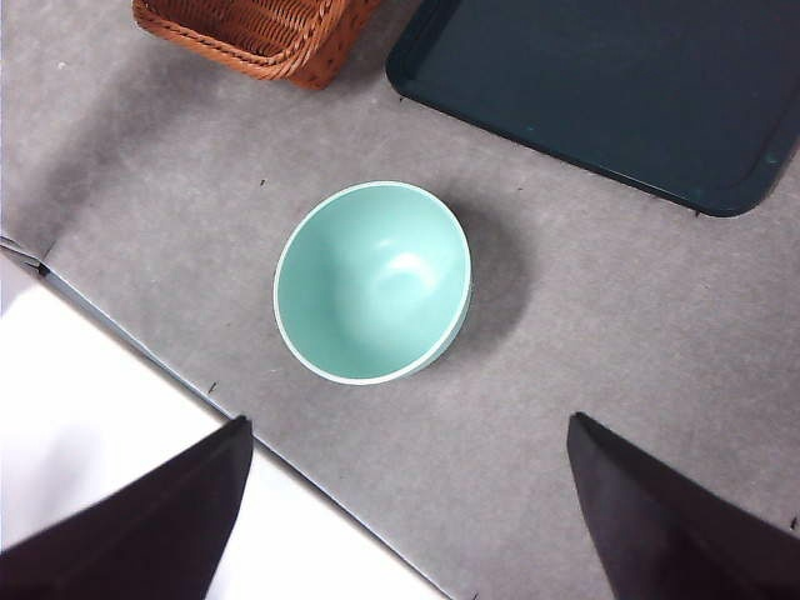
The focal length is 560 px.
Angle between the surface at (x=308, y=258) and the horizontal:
65 degrees
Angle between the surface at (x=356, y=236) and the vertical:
28 degrees
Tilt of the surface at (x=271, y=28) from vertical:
89 degrees
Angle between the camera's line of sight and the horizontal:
64 degrees
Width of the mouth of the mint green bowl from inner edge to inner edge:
0.114 m
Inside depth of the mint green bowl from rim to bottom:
0.053 m
